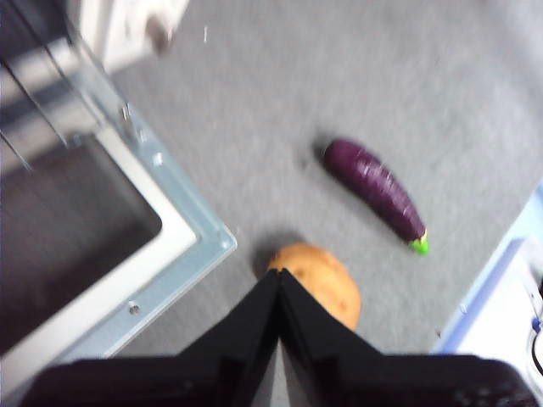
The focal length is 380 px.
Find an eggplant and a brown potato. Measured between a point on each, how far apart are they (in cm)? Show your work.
Eggplant: at (348, 160), depth ~ 39.4 cm
Brown potato: at (319, 271), depth ~ 32.4 cm
Offset across the image ~ 10.8 cm
Depth offset = 39.4 - 32.4 = 7.0 cm
Straight-line distance = sqrt(offset across the image**2 + depth offset**2) = sqrt(10.8**2 + 7.0**2) = 12.9 cm
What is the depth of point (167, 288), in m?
0.273
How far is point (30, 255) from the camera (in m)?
0.279
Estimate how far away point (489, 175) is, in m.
0.547
